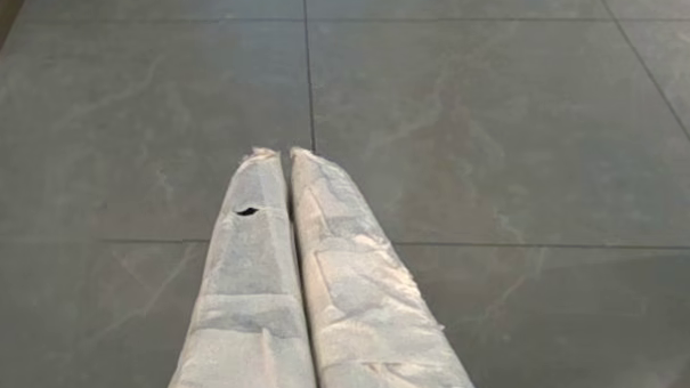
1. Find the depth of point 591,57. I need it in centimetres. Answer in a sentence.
From the viewpoint of this photo, point 591,57 is 148.4 cm away.
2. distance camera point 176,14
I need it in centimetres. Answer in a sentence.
In this image, the depth of point 176,14 is roughly 151.5 cm.
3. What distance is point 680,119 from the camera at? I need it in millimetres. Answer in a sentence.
The camera sees point 680,119 at a depth of 1359 mm.
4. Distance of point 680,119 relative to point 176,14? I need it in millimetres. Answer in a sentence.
The direct distance between point 176,14 and point 680,119 works out to 947 mm.
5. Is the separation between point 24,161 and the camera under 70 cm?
No
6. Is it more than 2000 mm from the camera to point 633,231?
No
